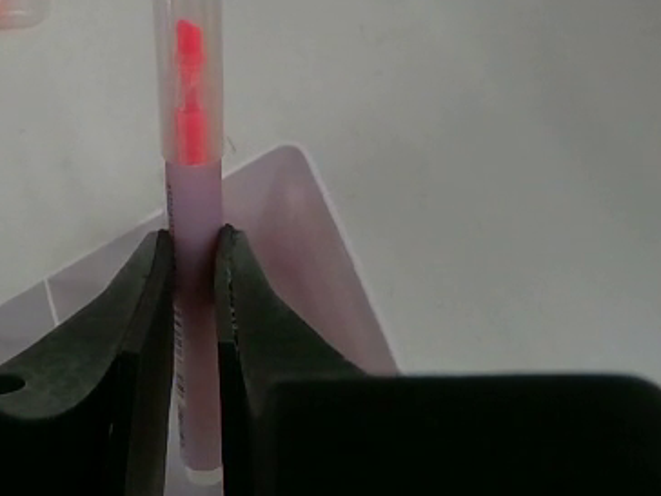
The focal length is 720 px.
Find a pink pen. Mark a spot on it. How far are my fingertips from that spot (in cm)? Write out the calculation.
Where the fingertips would meet: pixel (200, 249), depth ~ 14.9 cm
Pink pen: pixel (195, 60), depth ~ 12.6 cm
Ahead = object depth - fingertip depth = 12.6 - 14.9 = -2.3 cm
Right of the fingertips ~ 0.0 cm
Down from the fingertips ~ -3.6 cm
Total distance = sqrt(ahead**2 + right**2 + down**2) = sqrt((-2.3)**2 + 0.0**2 + (-3.6)**2) = 4.3 cm
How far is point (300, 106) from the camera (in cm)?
37.5
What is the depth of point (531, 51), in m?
0.376
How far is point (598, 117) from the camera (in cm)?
35.8
